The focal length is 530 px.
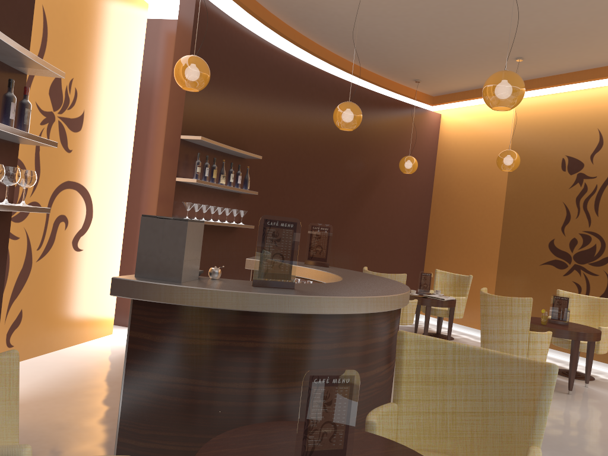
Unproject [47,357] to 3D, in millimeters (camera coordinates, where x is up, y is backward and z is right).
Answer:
(-1200, -4892, -2386)

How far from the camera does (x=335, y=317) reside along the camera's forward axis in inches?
119

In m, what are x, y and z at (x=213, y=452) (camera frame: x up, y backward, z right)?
(-0.76, -1.78, -0.31)

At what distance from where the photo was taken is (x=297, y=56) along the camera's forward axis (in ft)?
24.8

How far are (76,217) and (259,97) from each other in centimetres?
280

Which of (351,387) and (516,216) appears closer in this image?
(351,387)

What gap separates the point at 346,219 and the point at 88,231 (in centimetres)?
419

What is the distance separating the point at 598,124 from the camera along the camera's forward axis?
736 centimetres

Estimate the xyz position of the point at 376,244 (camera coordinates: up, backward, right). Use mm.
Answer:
(-277, -8928, 1223)

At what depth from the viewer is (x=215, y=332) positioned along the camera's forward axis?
2.77 meters

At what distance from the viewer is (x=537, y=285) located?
7.89 metres

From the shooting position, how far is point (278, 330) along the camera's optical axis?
286 centimetres

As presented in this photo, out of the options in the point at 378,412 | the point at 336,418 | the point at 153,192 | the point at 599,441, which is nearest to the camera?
the point at 336,418

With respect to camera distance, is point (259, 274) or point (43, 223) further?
point (43, 223)

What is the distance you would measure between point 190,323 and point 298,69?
5413 mm

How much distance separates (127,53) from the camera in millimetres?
5724

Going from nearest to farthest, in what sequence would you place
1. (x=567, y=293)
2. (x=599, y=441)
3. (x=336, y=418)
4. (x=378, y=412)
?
1. (x=336, y=418)
2. (x=378, y=412)
3. (x=599, y=441)
4. (x=567, y=293)

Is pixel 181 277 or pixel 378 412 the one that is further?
pixel 181 277

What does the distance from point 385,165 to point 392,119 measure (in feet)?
2.61

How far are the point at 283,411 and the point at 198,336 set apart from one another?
0.63 meters

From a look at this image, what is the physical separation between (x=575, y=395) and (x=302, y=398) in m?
5.04

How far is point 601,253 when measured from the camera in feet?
23.6

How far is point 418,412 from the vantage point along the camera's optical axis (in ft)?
8.38
